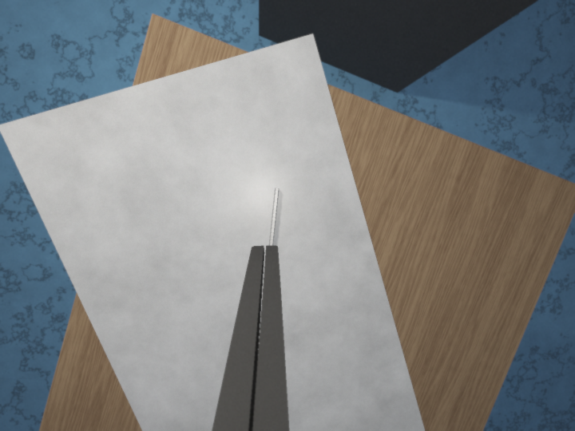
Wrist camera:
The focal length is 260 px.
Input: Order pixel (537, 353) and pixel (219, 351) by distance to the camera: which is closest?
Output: pixel (219, 351)
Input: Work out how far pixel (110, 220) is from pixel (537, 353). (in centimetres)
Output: approximately 170.0 centimeters
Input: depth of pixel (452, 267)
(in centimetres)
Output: approximately 30.7 centimeters
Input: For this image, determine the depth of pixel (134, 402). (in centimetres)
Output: approximately 28.3 centimeters
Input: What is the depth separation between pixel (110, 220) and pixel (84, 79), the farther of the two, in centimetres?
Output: approximately 59.0 centimeters
